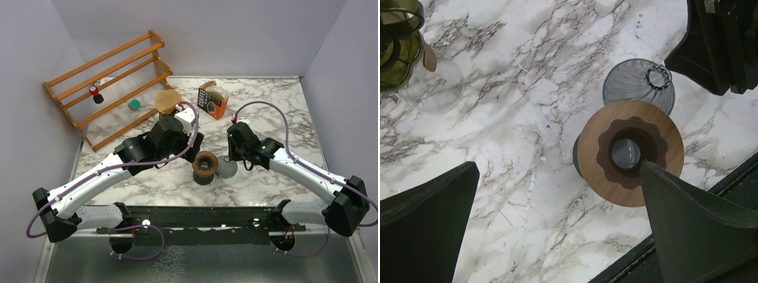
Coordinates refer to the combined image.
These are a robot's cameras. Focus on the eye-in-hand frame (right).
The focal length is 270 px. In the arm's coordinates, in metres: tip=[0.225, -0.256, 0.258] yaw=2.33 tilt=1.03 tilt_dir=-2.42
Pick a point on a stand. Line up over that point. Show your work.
Stand: pixel (629, 153)
Spot straight below the gripper: (557, 172)
Gap right in the picture ~ 0.074 m
Gap up in the picture ~ 0.018 m
Picture right, in the arm's axes = (cos(yaw), sin(yaw)) = (cos(2.33), sin(2.33)) = (-0.688, 0.725)
Picture up, in the arm's axes = (-sin(yaw), cos(yaw)) = (-0.725, -0.688)
Move = gap right * picture right + gap up * picture up = 0.074 * (-0.688, 0.725) + 0.018 * (-0.725, -0.688) = (-0.064, 0.041) m
Target = tip + move = (0.225, -0.256) + (-0.064, 0.041) = (0.161, -0.215) m
Length of the move = sqrt((-0.064)**2 + 0.041**2) = 0.076 m
Lined up already (within 0.02 m)? 0.076 >= 0.02, so no
